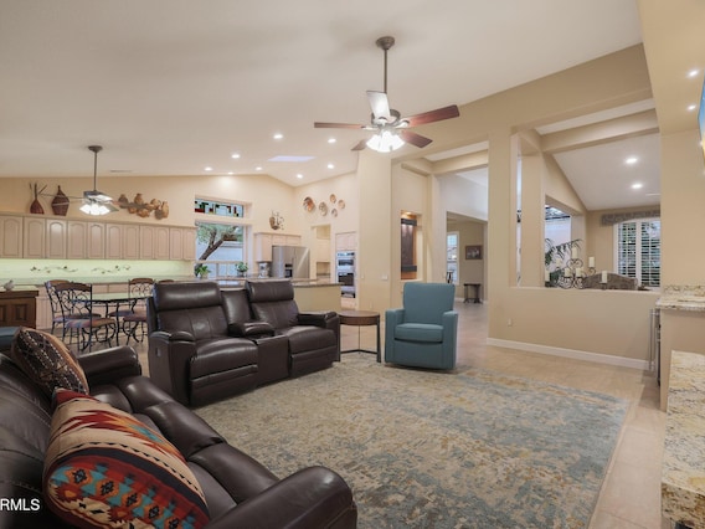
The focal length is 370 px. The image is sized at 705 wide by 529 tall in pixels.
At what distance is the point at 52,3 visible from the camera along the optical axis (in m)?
2.50

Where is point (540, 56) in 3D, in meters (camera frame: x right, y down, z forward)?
(2.14, -2.37, 4.28)

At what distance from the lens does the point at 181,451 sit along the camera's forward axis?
58.5 inches

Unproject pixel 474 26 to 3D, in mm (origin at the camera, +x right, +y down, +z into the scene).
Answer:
(1164, -2268, 3583)

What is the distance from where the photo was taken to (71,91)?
3705 mm

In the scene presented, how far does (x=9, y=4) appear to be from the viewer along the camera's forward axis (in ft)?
8.01

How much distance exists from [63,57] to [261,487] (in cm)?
377

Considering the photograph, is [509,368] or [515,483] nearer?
[515,483]

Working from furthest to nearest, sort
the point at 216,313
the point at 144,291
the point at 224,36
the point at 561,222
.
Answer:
the point at 561,222 → the point at 144,291 → the point at 216,313 → the point at 224,36

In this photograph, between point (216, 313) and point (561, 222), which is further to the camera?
point (561, 222)

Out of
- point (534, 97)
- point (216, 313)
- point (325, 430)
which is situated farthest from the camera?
point (534, 97)

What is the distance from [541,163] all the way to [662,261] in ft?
9.07

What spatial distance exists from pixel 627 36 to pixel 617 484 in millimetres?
4337

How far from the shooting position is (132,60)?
10.9 feet

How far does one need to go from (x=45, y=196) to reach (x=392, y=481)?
826 cm

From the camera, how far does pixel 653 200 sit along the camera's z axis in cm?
990

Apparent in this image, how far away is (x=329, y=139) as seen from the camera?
6.71 meters

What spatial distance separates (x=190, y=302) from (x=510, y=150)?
14.9 ft

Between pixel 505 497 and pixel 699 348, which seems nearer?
pixel 505 497

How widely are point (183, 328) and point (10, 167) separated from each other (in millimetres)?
5346

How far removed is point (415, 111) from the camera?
18.4ft

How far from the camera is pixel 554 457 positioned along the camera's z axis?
2.29m

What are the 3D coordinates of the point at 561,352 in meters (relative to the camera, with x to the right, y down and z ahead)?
(2.68, 1.12, 4.84)
